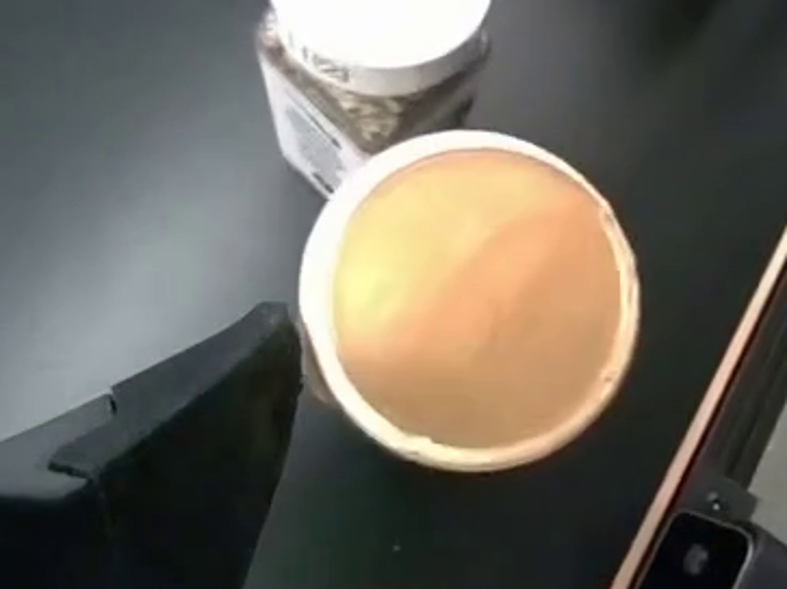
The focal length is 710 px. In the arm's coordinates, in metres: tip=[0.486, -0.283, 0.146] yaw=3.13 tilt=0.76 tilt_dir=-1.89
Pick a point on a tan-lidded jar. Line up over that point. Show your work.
Tan-lidded jar: pixel (469, 297)
Where the gripper would land: (524, 359)
Gap right in the picture ≈ -0.010 m
Gap up in the picture ≈ 0.011 m
Picture right, in the arm's axes = (cos(yaw), sin(yaw)) = (cos(3.13), sin(3.13)) = (-1.000, 0.012)
Picture up, in the arm's axes = (-sin(yaw), cos(yaw)) = (-0.012, -1.000)
Move = gap right × picture right + gap up × picture up = -0.010 × (-1.000, 0.012) + 0.011 × (-0.012, -1.000) = (0.010, -0.011) m
New position = tip + move = (0.486, -0.283) + (0.010, -0.011) = (0.496, -0.294) m
Length of the move = √(0.010² + (-0.011)²) = 0.015 m
Already lined up (within 0.02 m)? 0.015 < 0.02, so yes
